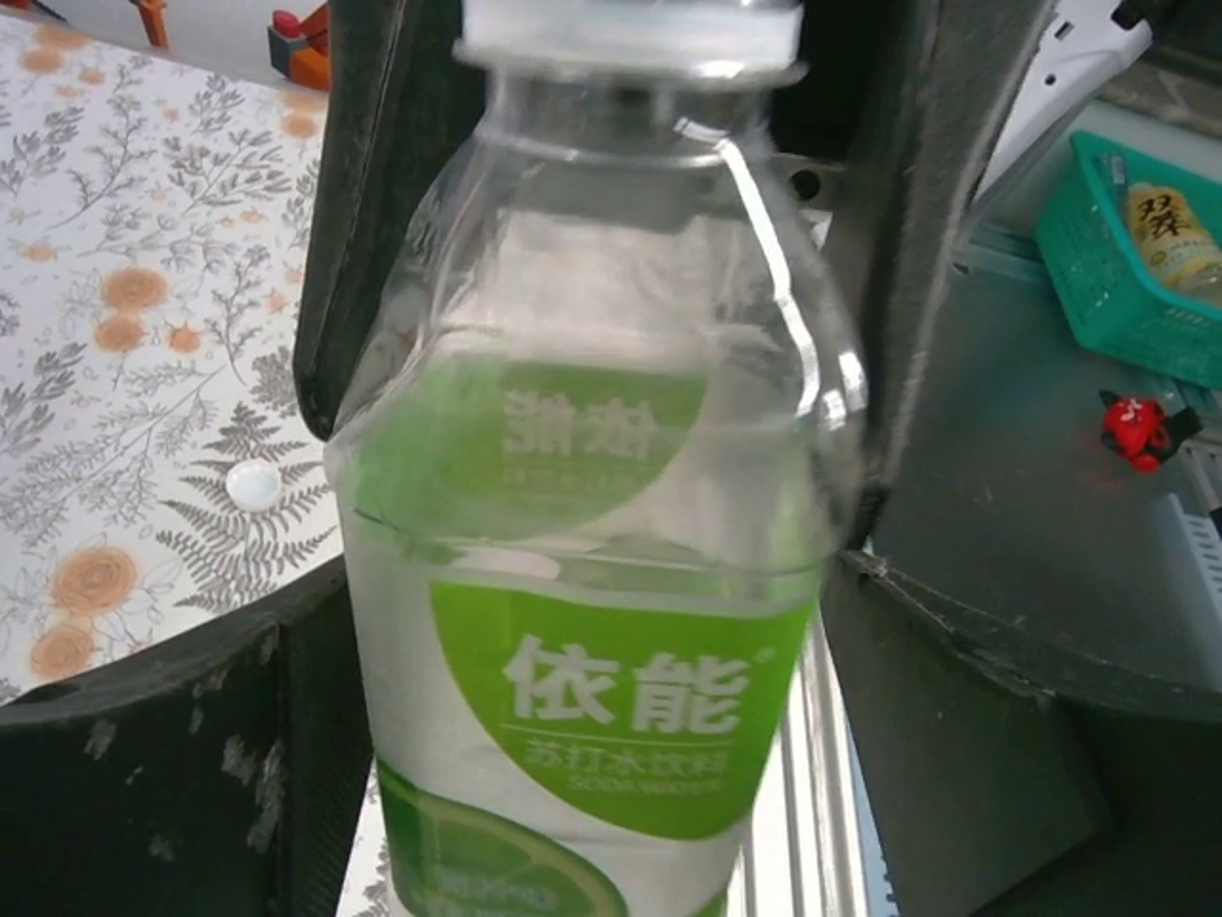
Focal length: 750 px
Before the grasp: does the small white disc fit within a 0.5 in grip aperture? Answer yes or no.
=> no
